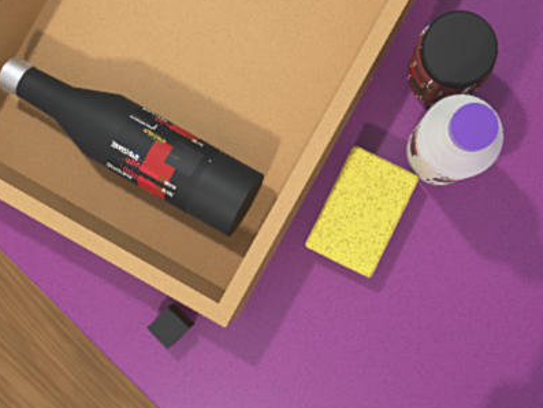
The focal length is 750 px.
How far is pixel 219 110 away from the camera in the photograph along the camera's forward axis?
662 millimetres

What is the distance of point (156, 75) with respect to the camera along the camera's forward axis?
2.192ft

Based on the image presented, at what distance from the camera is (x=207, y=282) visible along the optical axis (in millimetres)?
646

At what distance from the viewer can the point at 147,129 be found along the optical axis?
61.1 centimetres

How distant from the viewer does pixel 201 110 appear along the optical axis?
663 millimetres

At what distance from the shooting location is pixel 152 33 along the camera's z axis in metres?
0.67

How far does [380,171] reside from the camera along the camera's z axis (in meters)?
0.62

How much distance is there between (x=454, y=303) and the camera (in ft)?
2.10

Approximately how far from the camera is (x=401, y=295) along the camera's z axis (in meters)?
0.65
